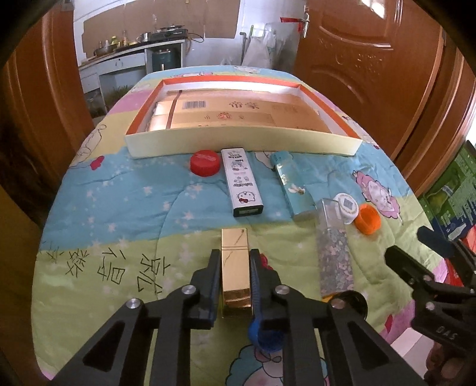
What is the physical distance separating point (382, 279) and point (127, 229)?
23.2cm

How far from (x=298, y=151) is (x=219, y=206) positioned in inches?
4.96

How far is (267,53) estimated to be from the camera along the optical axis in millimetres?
1034

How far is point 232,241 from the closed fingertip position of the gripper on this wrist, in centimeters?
1.8

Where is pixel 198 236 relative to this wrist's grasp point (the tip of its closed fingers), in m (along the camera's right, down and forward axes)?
(-0.028, -0.013, 0.006)

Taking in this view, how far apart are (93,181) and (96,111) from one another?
6.691 ft

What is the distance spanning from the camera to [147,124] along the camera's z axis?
8.49 inches

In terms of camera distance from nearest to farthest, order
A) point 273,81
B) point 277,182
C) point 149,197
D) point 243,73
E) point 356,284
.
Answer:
point 356,284 < point 149,197 < point 277,182 < point 273,81 < point 243,73

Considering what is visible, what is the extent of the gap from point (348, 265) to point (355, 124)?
0.36 m

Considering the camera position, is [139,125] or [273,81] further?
[273,81]

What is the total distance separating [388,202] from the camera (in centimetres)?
18.1

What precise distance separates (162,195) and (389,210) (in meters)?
0.26

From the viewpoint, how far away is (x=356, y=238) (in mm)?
145

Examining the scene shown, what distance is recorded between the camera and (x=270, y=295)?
3.05 inches

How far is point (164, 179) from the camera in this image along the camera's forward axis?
0.17 metres

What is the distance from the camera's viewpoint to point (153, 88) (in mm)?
334

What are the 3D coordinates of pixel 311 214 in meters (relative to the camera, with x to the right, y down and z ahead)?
(0.065, 0.006, 0.149)

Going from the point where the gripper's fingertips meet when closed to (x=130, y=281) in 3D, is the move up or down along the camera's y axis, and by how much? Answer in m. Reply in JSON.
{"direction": "down", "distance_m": 0.018}

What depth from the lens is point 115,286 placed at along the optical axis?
10.2cm

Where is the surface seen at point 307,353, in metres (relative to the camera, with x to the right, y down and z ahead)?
(0.023, 0.047, 0.041)

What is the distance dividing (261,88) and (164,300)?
1.327ft

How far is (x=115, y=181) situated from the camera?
6.23 inches

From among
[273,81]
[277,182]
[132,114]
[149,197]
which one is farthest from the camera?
[273,81]

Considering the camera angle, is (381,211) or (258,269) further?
(381,211)

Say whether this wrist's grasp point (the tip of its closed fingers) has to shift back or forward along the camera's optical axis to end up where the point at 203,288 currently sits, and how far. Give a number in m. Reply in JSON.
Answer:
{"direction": "back", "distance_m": 0.048}

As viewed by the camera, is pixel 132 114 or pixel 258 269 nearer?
pixel 258 269

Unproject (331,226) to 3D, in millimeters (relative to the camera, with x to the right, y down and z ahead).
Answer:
(74, 15, 129)
